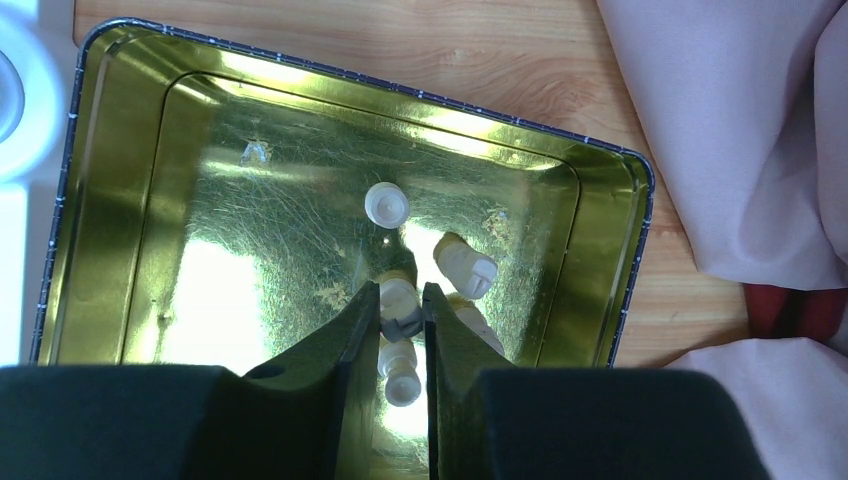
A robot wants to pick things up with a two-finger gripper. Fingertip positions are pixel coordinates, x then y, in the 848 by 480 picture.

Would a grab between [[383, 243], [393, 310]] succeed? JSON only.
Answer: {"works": false, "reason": "misses"}

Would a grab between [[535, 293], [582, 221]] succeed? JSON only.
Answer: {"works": false, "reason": "misses"}

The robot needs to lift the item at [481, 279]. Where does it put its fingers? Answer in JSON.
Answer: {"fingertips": [[431, 296], [482, 222]]}

